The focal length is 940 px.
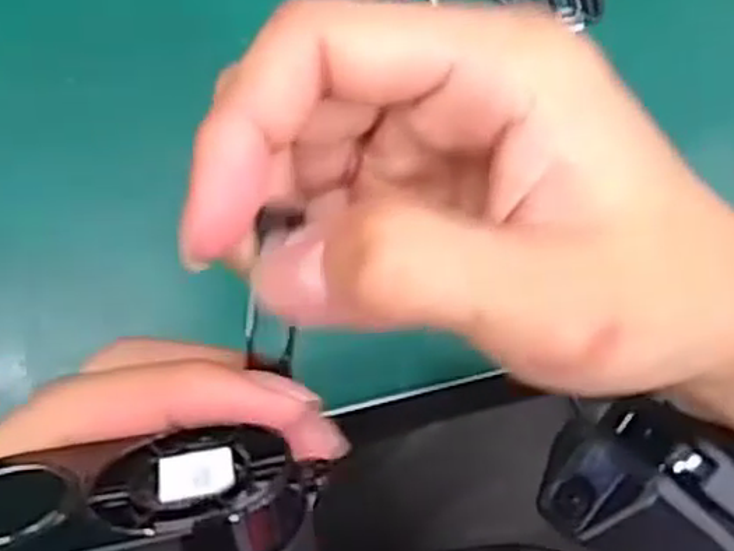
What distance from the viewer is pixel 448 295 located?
0.158 meters

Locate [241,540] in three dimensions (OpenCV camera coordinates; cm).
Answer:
(-2.0, 4.2, 14.7)

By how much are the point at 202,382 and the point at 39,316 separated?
0.460 feet

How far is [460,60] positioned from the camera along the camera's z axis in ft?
0.546

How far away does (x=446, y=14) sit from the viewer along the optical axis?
16.7 cm

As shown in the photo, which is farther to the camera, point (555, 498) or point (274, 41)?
point (555, 498)

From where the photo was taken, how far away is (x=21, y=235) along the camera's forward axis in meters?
0.291

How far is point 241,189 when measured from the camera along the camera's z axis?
168mm

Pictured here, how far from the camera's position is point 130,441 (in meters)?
0.165

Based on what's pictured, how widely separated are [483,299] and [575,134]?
0.118 feet

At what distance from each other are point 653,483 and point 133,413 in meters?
0.134

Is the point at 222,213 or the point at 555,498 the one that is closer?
the point at 222,213

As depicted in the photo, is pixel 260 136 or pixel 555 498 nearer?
pixel 260 136

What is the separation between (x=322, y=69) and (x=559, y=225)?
0.166 ft

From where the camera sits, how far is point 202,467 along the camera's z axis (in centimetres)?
15.4

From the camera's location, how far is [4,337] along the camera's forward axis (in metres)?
0.286

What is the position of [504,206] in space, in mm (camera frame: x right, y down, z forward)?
(25, -13, 176)

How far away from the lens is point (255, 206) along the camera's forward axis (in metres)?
0.171

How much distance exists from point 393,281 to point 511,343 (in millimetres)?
25

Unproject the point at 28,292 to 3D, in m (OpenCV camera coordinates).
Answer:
(-0.106, 0.006, 0.289)

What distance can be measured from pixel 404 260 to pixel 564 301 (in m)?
0.031
